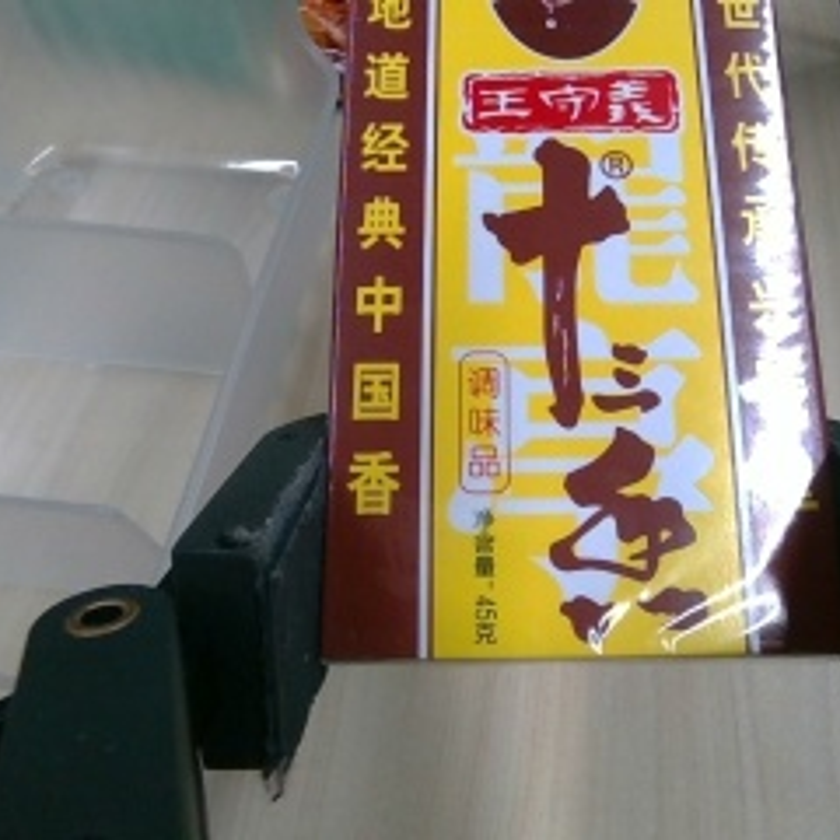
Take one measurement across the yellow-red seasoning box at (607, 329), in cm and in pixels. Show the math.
True size ≈ 5.1 cm
Edges: (337, 329), (810, 329)
Size in the image = 810 - 337 = 473 px
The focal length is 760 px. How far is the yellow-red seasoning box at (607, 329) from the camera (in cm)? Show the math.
Distance = focal length · true size / size in the image = 760 · 5.1 / 473 = 8.2 cm
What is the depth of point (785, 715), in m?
0.201
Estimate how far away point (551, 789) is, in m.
0.190
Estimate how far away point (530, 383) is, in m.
0.079
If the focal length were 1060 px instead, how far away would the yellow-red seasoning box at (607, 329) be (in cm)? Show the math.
Distance = focal length · true size / size in the image = 1060 · 5.1 / 473 = 11.4 cm
